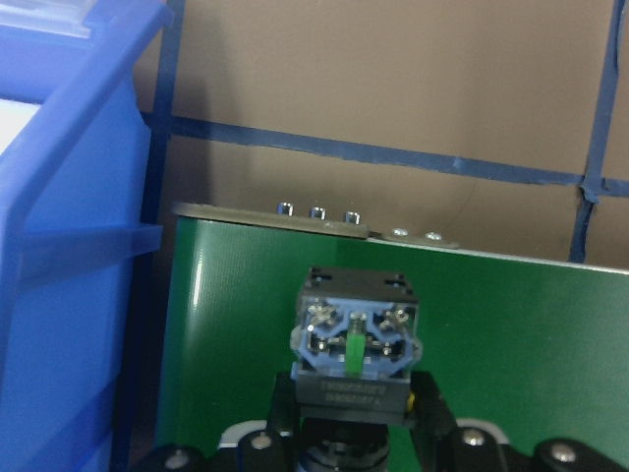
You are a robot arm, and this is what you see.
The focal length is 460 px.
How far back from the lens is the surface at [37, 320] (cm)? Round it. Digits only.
14
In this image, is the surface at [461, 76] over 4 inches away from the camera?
Yep.
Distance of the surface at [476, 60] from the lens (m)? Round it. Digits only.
0.25
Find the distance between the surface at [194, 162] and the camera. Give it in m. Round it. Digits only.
0.25
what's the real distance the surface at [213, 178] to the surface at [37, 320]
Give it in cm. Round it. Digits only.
13
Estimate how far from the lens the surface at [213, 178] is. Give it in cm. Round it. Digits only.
25
